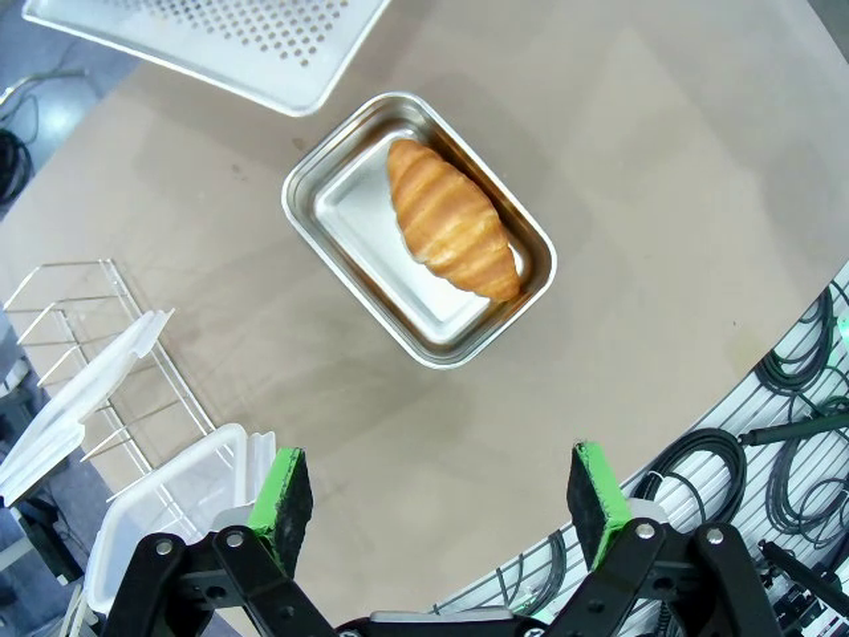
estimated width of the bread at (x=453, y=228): 6.6 cm.
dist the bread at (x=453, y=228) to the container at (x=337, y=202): 10.4 cm.
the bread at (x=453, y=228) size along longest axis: 13.0 cm.
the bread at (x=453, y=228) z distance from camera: 33.5 cm.
